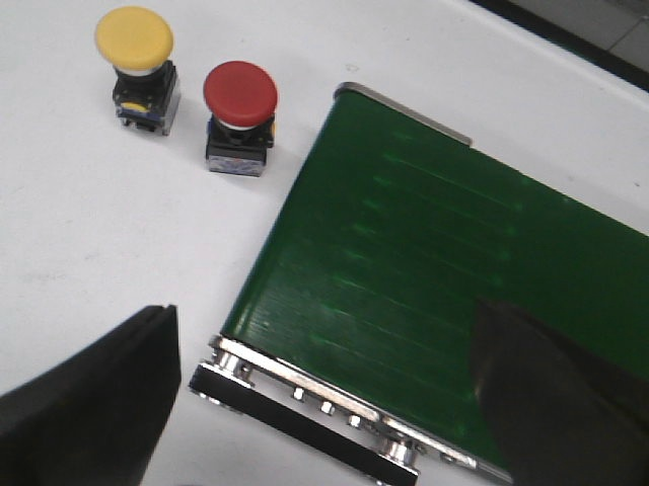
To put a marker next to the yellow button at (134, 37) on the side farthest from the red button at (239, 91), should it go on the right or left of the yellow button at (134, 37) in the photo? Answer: Left
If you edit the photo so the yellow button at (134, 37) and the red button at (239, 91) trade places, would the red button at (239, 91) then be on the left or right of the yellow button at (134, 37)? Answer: Left
